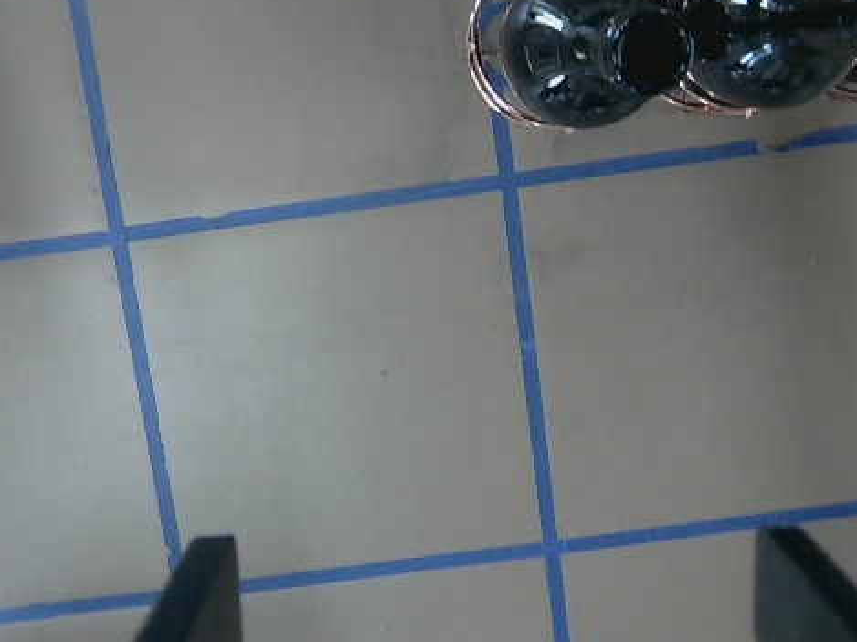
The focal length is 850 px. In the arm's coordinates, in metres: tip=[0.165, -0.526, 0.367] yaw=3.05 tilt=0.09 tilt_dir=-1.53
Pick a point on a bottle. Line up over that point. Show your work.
Bottle: at (600, 33)
Spot straight below the gripper: (456, 314)
Error right in the image ≈ 0.045 m
Error up in the image ≈ 0.120 m
Image right, in the arm's axes = (cos(yaw), sin(yaw)) = (cos(3.05), sin(3.05)) = (-0.996, 0.091)
Image up, in the arm's axes = (-sin(yaw), cos(yaw)) = (-0.091, -0.996)
Move = error right * image right + error up * image up = 0.045 * (-0.996, 0.091) + 0.120 * (-0.091, -0.996) = (-0.056, -0.115) m
Target = tip + move = (0.165, -0.526) + (-0.056, -0.115) = (0.109, -0.641) m
Distance to move = sqrt((-0.056)^2 + (-0.115)^2) = 0.128 m
Lined up before the move (within 0.02 m)? 0.128 >= 0.02, so no
